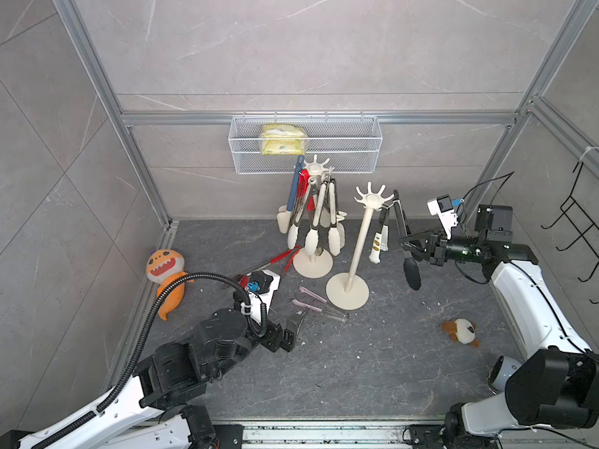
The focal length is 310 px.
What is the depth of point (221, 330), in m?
0.439
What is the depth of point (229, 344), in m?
0.436
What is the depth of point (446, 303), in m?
0.995
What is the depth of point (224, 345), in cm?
43.5
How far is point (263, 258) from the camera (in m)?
1.111
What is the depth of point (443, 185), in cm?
115.0
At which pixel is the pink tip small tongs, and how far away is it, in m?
(332, 312), 0.981 m
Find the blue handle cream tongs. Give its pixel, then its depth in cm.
(284, 215), 91.4 cm
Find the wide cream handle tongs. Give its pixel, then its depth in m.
(333, 232), 0.876 m
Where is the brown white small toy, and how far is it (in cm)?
(462, 331), 90.3 cm
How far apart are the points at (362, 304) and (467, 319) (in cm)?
30.9
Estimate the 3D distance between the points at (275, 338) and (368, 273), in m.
0.602
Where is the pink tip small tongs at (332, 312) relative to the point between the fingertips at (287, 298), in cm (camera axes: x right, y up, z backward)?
13.1, -10.0, -34.4
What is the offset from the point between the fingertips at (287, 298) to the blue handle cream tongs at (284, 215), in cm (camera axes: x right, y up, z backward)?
-1.8, 19.6, -27.7
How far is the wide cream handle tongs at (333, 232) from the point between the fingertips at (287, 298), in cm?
30.5
